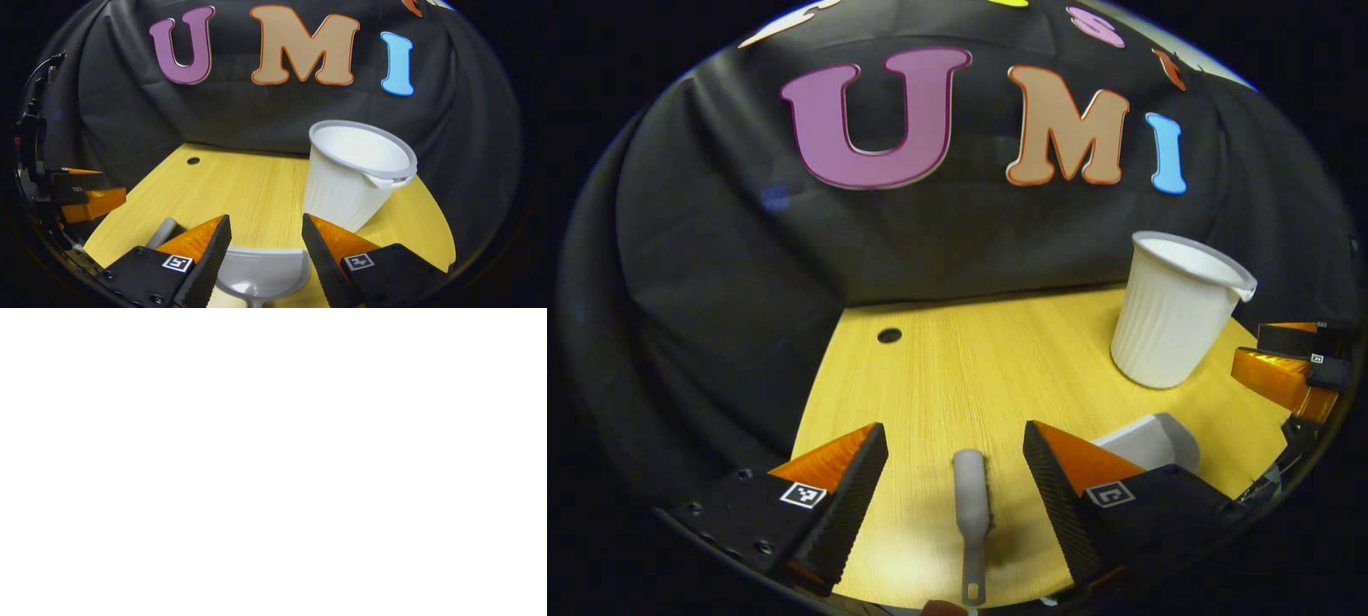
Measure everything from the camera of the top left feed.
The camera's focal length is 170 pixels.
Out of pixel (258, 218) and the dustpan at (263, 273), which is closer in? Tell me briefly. The dustpan at (263, 273), it seems.
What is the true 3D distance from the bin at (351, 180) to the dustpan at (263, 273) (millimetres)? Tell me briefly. roughly 259 millimetres
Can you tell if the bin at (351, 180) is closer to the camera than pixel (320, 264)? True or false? false
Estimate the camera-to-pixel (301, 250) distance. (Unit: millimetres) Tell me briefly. About 309 millimetres.
